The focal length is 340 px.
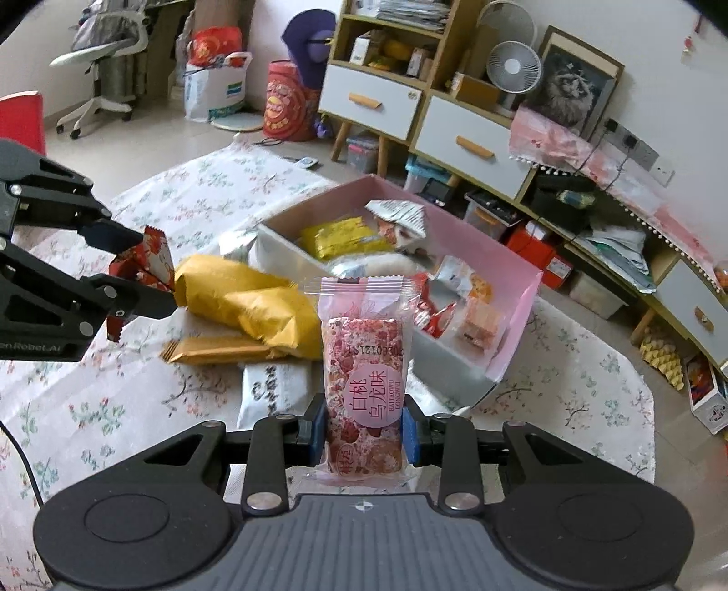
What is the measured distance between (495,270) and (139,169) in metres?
1.310

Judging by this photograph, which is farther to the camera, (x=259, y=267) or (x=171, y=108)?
(x=171, y=108)

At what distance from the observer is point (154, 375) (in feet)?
0.735

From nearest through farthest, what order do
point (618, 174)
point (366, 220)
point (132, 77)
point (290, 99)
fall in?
point (366, 220) < point (618, 174) < point (290, 99) < point (132, 77)

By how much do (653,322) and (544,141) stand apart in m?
0.774

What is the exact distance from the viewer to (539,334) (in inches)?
14.02

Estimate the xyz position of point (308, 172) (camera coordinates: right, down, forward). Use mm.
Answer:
(-86, -225, 469)

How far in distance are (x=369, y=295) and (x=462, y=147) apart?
0.965 meters

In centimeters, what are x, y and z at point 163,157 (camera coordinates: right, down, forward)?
(-81.5, -65.9, 106.6)

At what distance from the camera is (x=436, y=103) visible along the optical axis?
2.784ft

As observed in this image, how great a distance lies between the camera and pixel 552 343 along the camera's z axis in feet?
1.150

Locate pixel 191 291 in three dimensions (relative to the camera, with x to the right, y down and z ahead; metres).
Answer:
(-0.138, -0.024, 0.243)

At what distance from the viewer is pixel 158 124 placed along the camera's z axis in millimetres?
1268

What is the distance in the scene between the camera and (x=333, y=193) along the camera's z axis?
1.207 ft

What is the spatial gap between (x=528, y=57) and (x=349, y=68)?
58.3cm

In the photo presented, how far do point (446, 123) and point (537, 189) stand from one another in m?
0.337

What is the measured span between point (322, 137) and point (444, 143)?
19.33 inches

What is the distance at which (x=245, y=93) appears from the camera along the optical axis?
1363mm

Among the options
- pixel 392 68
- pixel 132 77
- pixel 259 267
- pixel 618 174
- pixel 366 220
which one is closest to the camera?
pixel 259 267

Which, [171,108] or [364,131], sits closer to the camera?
[364,131]

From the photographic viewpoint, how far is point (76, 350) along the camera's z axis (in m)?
0.097

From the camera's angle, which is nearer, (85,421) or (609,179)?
(85,421)

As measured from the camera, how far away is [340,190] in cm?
37.6
